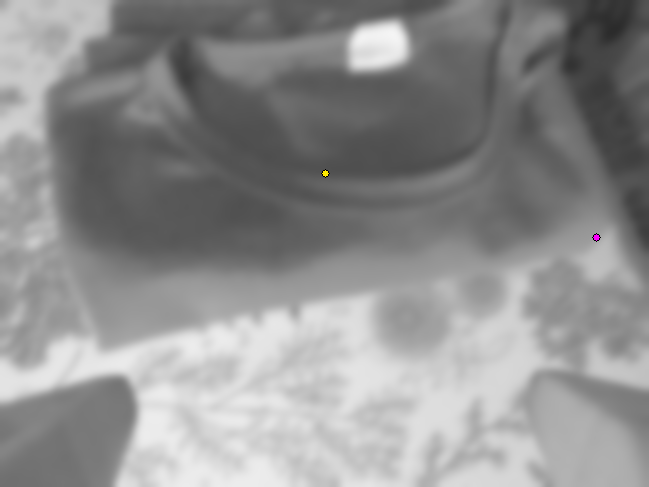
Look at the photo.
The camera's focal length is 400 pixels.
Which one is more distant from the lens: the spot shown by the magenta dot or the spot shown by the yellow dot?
the spot shown by the magenta dot
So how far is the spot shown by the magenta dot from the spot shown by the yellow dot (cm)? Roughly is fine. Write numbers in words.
fourteen centimetres
